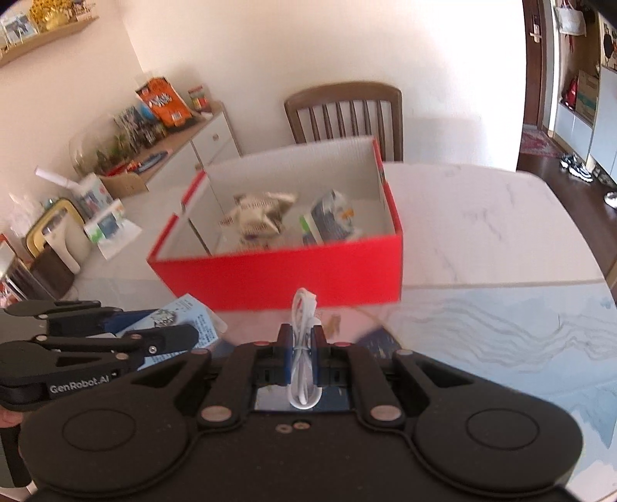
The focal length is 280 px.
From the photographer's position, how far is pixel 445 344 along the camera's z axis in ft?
0.878

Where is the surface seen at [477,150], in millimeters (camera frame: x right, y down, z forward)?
(757, -488, 1002)

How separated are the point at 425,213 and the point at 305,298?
13.01 inches

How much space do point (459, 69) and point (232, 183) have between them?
0.978 m

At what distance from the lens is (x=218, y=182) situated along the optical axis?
450 mm

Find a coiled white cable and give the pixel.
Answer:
(303, 309)

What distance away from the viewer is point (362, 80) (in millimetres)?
918

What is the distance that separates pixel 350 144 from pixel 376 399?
38.7cm

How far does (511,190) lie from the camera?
396mm

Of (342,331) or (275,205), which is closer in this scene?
(342,331)

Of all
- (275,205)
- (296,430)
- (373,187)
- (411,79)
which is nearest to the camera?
(296,430)

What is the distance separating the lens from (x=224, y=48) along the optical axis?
88.5 centimetres

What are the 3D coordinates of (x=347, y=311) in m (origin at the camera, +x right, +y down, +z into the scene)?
(0.052, 0.055, 0.326)

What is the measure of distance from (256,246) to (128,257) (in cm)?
32.3

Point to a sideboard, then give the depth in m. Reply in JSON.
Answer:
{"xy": [162, 147], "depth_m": 0.908}

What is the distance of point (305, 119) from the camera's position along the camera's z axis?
3.477 ft

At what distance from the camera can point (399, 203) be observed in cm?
43.2

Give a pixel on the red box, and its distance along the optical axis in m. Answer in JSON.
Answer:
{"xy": [289, 278], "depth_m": 0.293}

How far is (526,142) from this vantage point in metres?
1.761

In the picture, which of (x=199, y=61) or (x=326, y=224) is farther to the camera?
(x=199, y=61)

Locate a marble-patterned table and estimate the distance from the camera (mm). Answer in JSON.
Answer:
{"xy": [482, 232], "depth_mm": 352}
